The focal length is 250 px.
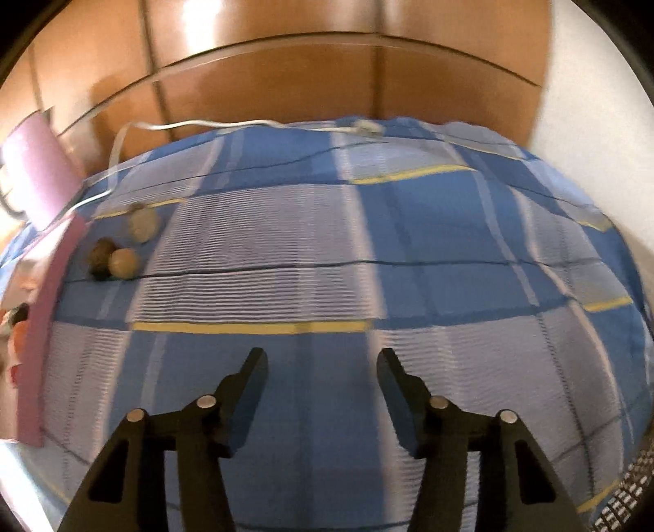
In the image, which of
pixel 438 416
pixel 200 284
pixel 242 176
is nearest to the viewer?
pixel 438 416

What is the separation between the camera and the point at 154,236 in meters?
0.20

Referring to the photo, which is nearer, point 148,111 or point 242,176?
point 242,176

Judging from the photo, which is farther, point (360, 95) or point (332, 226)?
point (360, 95)

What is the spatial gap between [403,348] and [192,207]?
226 millimetres

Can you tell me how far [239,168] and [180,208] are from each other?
0.08 m

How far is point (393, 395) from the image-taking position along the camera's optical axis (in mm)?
87

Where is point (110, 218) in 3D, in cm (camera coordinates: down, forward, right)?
(-8.6, 22.9, -27.0)

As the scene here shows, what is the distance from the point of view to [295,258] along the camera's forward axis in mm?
172

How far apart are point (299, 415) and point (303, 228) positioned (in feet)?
0.44

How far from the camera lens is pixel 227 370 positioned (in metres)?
0.12

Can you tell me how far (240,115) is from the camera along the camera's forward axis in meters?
0.35

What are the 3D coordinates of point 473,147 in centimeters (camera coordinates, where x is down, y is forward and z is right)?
(-21.7, 30.0, 24.1)

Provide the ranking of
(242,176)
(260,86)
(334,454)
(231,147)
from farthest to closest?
1. (260,86)
2. (231,147)
3. (242,176)
4. (334,454)

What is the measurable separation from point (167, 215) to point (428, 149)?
327mm

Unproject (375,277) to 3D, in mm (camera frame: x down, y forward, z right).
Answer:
(-5, 159, 35)

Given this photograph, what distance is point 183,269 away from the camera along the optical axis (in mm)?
172

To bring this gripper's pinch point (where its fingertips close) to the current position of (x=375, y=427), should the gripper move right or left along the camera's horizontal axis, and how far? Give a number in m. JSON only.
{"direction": "right", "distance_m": 0.024}

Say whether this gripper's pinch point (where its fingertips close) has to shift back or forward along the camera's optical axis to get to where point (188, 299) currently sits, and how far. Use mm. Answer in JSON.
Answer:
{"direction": "forward", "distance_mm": 25}

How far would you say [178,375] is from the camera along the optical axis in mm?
121

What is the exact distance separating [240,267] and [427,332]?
0.13 metres

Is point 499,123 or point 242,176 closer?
point 242,176

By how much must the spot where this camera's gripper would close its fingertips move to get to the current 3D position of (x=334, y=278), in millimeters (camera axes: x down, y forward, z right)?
(-41, 31, 7)

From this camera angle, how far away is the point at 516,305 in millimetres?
139

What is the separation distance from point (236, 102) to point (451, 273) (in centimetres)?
42.0

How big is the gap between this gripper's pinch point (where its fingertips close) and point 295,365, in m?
0.02

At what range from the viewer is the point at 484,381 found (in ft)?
0.37
